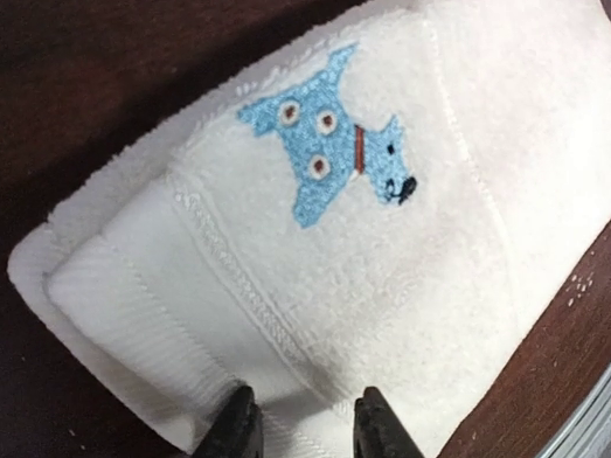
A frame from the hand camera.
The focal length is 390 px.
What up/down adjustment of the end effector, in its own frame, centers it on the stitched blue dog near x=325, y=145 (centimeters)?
Up 6 cm
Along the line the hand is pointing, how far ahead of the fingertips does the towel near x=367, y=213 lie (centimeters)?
Around 2 cm
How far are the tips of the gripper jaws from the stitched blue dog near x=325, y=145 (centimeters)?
Around 7 cm
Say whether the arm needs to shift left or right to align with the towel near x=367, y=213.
Right
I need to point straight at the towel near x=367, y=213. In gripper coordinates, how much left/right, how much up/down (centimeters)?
Right 1 cm / up 5 cm
